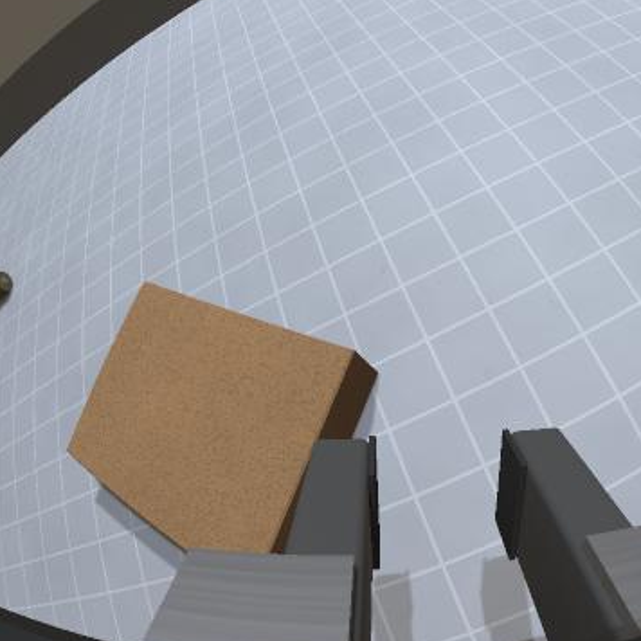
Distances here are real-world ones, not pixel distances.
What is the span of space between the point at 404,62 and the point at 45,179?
34.7cm

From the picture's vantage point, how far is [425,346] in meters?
0.176

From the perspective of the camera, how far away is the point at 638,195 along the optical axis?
0.526 ft

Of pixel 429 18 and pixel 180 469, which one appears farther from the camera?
pixel 429 18

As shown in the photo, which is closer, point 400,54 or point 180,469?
point 180,469

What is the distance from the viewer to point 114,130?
369 millimetres

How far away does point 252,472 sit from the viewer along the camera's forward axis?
0.508 feet

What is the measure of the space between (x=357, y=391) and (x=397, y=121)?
0.145 metres

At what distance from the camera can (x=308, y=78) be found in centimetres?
28.0

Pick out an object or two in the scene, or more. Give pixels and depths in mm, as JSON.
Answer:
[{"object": "box", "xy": [215, 420], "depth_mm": 170}]

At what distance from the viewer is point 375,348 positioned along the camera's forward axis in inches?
7.27

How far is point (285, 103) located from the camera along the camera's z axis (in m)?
0.277

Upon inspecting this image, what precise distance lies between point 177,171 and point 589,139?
24.3 centimetres

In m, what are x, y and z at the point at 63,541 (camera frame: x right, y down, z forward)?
(-0.141, 0.117, 0.214)

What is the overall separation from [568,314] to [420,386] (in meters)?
0.061

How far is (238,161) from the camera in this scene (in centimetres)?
27.0

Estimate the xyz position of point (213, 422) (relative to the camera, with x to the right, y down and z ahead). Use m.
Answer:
(-0.040, 0.037, 0.170)
